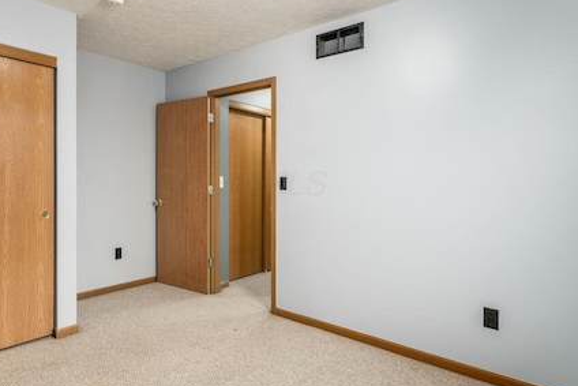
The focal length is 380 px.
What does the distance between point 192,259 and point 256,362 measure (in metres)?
1.70

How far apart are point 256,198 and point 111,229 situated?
5.70ft

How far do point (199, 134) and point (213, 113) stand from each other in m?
0.25

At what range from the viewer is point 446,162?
2.58 meters

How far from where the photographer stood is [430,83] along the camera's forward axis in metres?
2.62

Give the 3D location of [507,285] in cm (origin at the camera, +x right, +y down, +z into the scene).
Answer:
(123, 53, 241)

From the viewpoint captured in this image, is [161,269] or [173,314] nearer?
[173,314]

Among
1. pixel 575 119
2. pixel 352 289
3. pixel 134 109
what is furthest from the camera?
pixel 134 109

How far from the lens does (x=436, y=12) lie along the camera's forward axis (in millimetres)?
2580

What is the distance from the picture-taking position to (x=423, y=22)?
8.62ft

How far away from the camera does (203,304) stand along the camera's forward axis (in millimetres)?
3531

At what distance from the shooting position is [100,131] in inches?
143

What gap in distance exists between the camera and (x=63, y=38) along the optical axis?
8.51ft

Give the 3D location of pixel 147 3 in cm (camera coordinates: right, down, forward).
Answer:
(-98, -131, 252)

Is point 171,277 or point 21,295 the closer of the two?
point 21,295

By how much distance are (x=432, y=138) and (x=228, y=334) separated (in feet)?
6.53

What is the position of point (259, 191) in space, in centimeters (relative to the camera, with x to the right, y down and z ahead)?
(-39, -2, 475)

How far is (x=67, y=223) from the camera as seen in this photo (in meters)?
2.68

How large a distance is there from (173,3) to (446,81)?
188cm

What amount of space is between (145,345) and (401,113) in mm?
2383

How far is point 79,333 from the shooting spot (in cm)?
273

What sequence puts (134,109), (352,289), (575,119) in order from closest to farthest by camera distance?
(575,119) < (352,289) < (134,109)

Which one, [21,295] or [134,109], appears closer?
[21,295]
